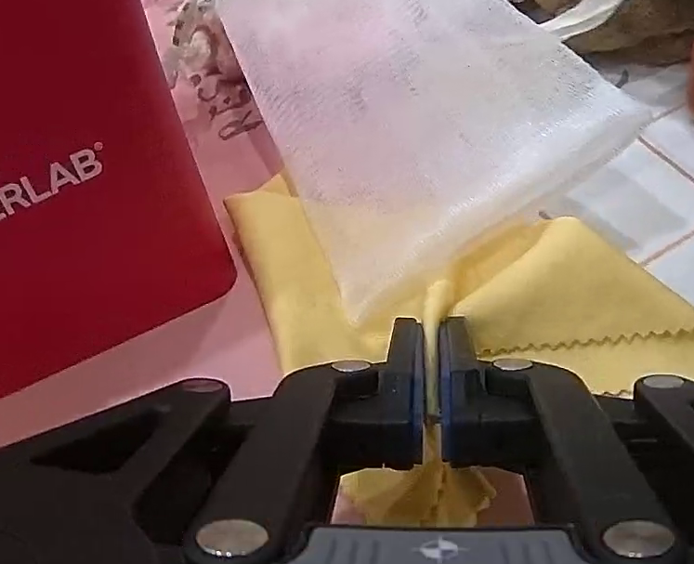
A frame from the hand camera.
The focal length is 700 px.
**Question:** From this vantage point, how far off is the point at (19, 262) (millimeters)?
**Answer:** 166 millimeters

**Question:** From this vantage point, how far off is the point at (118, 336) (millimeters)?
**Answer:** 198 millimeters

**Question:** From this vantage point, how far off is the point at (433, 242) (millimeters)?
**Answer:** 169 millimeters

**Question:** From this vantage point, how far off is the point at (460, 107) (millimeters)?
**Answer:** 178 millimeters

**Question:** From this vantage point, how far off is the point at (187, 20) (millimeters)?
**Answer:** 236 millimeters

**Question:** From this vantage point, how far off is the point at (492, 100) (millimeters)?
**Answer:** 174 millimeters

